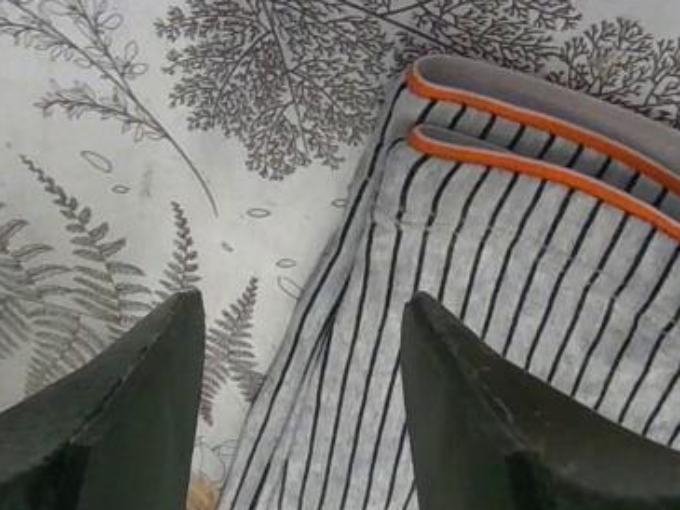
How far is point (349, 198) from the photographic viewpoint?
188 millimetres

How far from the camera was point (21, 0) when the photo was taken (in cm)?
18.0

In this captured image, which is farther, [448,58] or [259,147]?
[259,147]

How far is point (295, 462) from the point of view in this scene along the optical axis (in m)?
0.243

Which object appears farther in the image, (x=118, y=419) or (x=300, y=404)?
(x=300, y=404)

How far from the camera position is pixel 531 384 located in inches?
3.91

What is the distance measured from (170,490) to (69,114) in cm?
11.3

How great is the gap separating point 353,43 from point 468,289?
62 millimetres

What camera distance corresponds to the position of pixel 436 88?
6.26 inches

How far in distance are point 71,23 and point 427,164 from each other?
8.8cm

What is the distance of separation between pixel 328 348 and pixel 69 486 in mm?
147

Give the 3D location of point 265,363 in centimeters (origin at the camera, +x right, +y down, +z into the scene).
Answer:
(-2.1, 3.0, 22.7)

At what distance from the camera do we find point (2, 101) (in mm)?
197

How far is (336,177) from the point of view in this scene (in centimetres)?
18.7

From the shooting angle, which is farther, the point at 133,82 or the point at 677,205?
the point at 133,82

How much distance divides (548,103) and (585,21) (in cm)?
1.8

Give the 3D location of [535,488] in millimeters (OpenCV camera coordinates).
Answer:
(15, 18, 63)

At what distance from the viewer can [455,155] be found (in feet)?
0.538

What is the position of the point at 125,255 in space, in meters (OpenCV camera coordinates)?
(-0.058, 0.000, 0.216)

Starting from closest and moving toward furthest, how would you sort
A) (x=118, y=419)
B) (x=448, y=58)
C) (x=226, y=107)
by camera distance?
1. (x=118, y=419)
2. (x=448, y=58)
3. (x=226, y=107)

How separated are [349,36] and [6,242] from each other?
0.121 meters

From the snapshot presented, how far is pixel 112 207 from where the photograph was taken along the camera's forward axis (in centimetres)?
20.8

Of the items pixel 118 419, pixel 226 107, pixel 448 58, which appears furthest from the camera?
pixel 226 107
